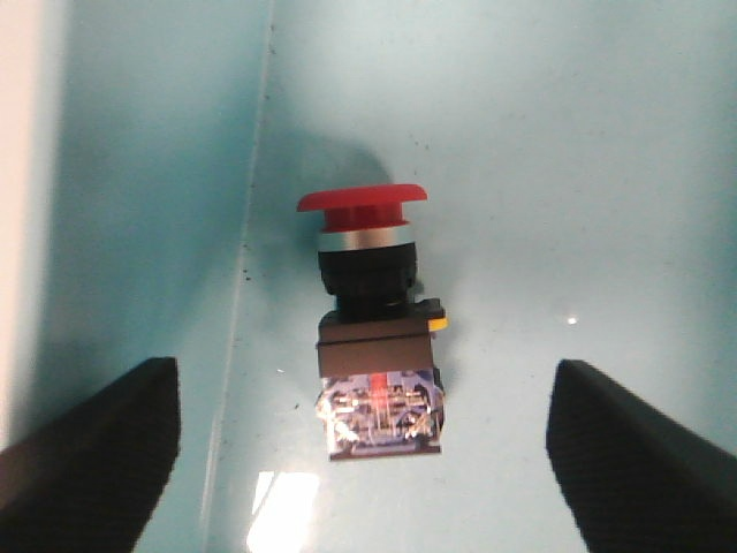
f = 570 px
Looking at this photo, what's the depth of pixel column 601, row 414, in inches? Maybe 3.8 in.
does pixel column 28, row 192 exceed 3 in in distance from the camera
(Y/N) Y
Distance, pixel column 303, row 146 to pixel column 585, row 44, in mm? Somewhere around 102 mm.
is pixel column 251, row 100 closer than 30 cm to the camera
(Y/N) Y
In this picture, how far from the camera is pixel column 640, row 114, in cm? Maybe 19.4 cm.
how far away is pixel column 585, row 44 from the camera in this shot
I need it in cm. It's 19.3 cm away.
